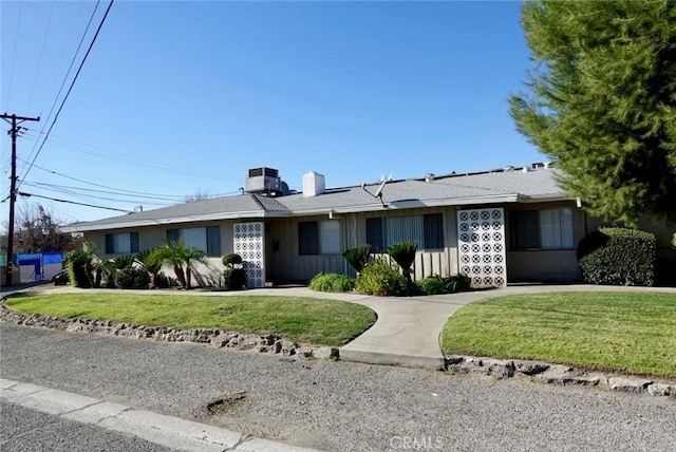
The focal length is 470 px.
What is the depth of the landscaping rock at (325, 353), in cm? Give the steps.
Edges: (312, 352), (338, 352)
True size ≈ 38.6 cm
Apparent size = 338 - 312 = 26 px
Depth = focal length · true size / apparent size = 470 · 38.6 / 26 = 697.8 cm
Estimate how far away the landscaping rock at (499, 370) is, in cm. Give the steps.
Edges: (487, 368), (514, 368)
True size ≈ 32.4 cm
Apparent size = 514 - 487 = 27 px
Depth = focal length · true size / apparent size = 470 · 32.4 / 27 = 564.0 cm
